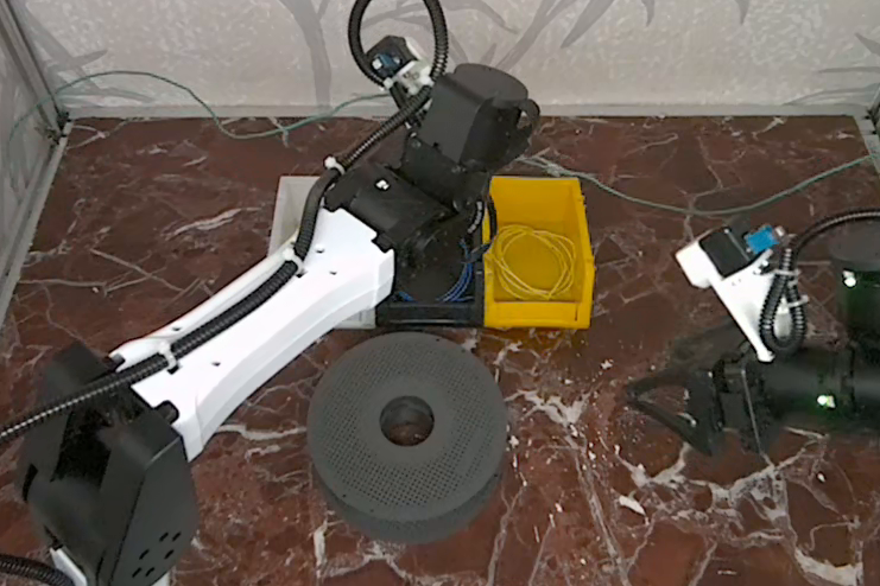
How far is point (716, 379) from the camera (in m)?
0.566
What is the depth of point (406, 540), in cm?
86.1
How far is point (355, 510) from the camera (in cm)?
82.1
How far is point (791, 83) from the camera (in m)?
1.259
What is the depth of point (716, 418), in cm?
57.2
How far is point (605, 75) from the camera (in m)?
1.238
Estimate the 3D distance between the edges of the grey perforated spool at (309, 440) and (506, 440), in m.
0.194
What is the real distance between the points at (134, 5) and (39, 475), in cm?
77.5
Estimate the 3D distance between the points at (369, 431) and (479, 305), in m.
0.193
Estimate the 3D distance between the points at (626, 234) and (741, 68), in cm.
32.6
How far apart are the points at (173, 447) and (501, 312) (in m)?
0.583
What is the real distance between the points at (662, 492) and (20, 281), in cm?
78.0
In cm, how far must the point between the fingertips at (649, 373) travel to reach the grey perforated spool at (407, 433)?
34.7
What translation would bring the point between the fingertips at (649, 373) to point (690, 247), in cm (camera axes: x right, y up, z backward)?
1.3, 10.0, 6.4
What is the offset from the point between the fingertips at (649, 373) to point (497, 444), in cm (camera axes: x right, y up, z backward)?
-10.1, -11.1, -19.4
